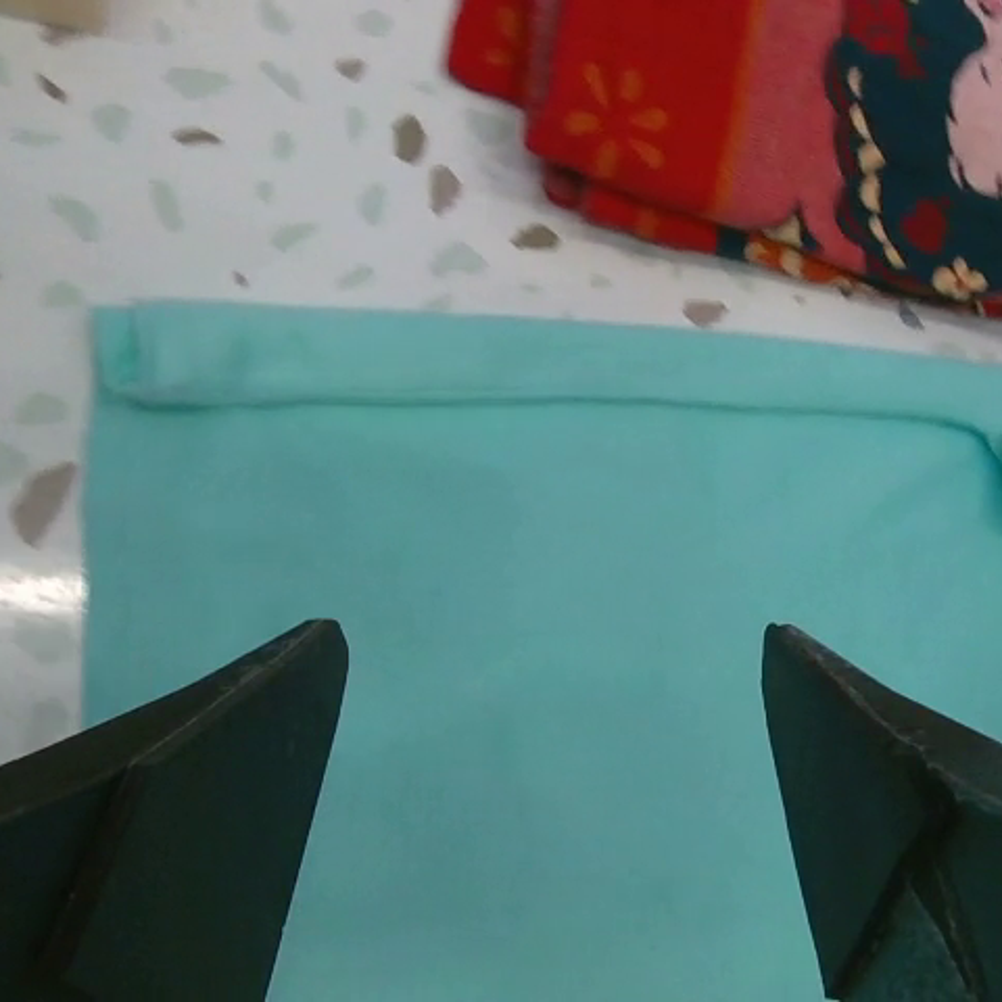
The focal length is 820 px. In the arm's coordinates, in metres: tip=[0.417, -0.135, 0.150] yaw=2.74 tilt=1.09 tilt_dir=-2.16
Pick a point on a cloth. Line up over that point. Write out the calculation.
Cloth: pixel (829, 140)
Where the gripper would land: (430, 662)
Error right in the picture ≈ 0.146 m
Error up in the picture ≈ 0.210 m
Picture right, in the arm's axes = (cos(yaw), sin(yaw)) = (cos(2.74), sin(2.74)) = (-0.920, 0.391)
Picture up, in the arm's axes = (-sin(yaw), cos(yaw)) = (-0.391, -0.920)
Move = error right × picture right + error up × picture up = 0.146 × (-0.920, 0.391) + 0.210 × (-0.391, -0.920) = (-0.216, -0.136) m
Target = tip + move = (0.417, -0.135) + (-0.216, -0.136) = (0.201, -0.271) m
Distance to move = √((-0.216)² + (-0.136)²) = 0.255 m
Lined up before the move (within 0.02 m)? 0.255 ≥ 0.02, so no
